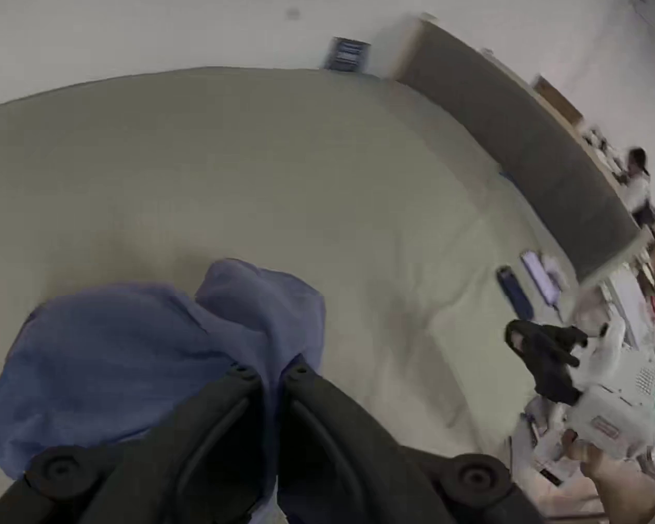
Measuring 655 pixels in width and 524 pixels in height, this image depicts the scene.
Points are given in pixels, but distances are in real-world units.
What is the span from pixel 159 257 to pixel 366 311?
31.3cm

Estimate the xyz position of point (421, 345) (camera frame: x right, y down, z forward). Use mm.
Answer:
(157, 137, 463)

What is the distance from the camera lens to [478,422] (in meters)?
0.43

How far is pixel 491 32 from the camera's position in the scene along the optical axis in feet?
4.10

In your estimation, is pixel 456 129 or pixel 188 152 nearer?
pixel 188 152

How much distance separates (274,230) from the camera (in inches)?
17.90

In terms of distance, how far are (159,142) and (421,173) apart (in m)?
0.62

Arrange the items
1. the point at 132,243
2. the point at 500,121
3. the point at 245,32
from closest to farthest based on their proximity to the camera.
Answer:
the point at 132,243
the point at 245,32
the point at 500,121

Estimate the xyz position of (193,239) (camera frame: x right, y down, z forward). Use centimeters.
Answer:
(-19.1, -3.1, 39.0)

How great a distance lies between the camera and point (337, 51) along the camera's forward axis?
0.94 meters

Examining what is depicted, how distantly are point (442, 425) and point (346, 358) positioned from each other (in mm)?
203

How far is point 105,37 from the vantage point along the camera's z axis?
449 millimetres

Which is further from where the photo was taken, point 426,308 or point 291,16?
point 291,16

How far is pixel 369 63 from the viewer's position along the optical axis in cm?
106.8

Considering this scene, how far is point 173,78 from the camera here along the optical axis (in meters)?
0.60

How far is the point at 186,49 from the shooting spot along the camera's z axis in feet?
2.06

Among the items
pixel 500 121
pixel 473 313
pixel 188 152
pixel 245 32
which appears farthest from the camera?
pixel 500 121

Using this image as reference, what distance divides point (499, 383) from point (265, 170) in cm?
61.1

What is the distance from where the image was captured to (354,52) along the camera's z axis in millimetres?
983

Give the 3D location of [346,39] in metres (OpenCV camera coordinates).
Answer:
(0.109, -0.837, 0.910)

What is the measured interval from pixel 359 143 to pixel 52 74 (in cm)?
86.3

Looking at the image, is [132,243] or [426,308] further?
[426,308]

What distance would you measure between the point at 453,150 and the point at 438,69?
408 millimetres
